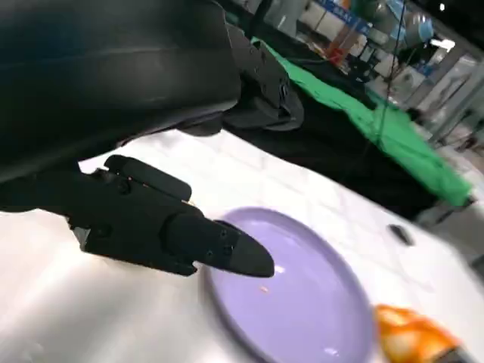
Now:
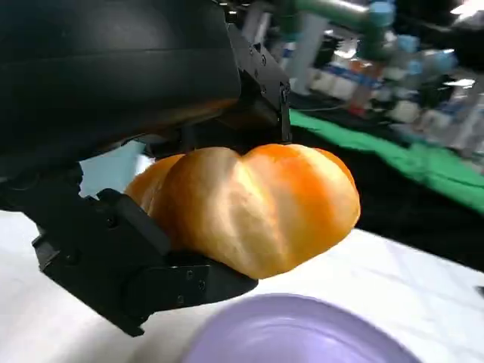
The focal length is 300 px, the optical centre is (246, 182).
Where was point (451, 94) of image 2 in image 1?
[433, 53]
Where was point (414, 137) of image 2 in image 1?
[382, 98]
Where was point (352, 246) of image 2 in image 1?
[311, 185]
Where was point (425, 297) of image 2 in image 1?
[352, 225]
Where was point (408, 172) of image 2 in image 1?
[366, 133]
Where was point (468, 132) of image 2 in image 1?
[435, 97]
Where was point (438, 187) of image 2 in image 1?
[386, 149]
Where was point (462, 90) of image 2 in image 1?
[443, 51]
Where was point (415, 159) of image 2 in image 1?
[374, 122]
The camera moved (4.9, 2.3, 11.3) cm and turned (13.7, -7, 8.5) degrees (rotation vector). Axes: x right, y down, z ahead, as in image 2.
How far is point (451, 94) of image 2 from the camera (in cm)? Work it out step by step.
In image 1: (433, 53)
Lens distortion: small
With the camera's turn undone = (433, 53) rotated by (-13.7, 7, -8.5) degrees = (453, 96)
Parallax in x = 453 - 451 = 2 px, too small to triangulate
Estimated depth ≈ 491.8 cm
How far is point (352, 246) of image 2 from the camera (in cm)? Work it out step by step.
In image 1: (311, 185)
Lens distortion: small
With the camera's turn undone = (311, 185) rotated by (-13.7, 7, -8.5) degrees = (358, 246)
Parallax in x = 358 - 352 = 6 px, too small to triangulate
Estimated depth ≈ 43.1 cm
